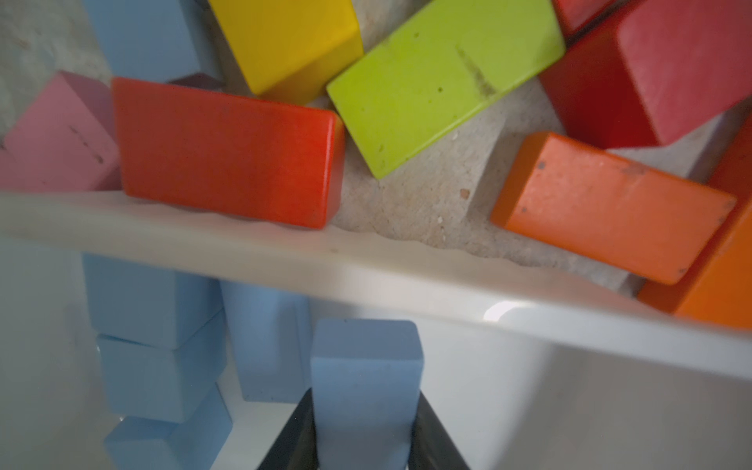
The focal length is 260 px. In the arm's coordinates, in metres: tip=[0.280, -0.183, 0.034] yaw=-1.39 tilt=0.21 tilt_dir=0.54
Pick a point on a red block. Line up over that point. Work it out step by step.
Red block: pixel (220, 152)
Spot straight below the gripper: (365, 395)
Error right in the picture ≈ -0.038 m
Error up in the picture ≈ 0.078 m
Picture right, in the arm's axes = (cos(yaw), sin(yaw)) = (cos(-1.39), sin(-1.39)) = (0.180, -0.984)
Picture up, in the arm's axes = (-sin(yaw), cos(yaw)) = (0.984, 0.180)
Move = error right · picture right + error up · picture up = -0.038 · (0.180, -0.984) + 0.078 · (0.984, 0.180) = (0.070, 0.051) m
New position = tip + move = (0.280, -0.183) + (0.070, 0.051) = (0.350, -0.132) m
Distance to move = √(0.070² + 0.051²) = 0.087 m
Lined up to begin with (within 0.02 m)? 0.087 ≥ 0.02, so no
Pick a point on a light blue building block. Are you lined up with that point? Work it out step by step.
Light blue building block: pixel (366, 355)
Spot straight below the gripper: (365, 395)
Error right in the picture ≈ 0.002 m
Error up in the picture ≈ 0.031 m
Picture right, in the arm's axes = (cos(yaw), sin(yaw)) = (cos(-1.39), sin(-1.39)) = (0.180, -0.984)
Picture up, in the arm's axes = (-sin(yaw), cos(yaw)) = (0.984, 0.180)
Move = error right · picture right + error up · picture up = 0.002 · (0.180, -0.984) + 0.031 · (0.984, 0.180) = (0.031, 0.004) m
New position = tip + move = (0.280, -0.183) + (0.031, 0.004) = (0.311, -0.179) m
Distance to move = √(0.031² + 0.004²) = 0.031 m
Lined up (within 0.02 m)? 0.031 ≥ 0.02, so no
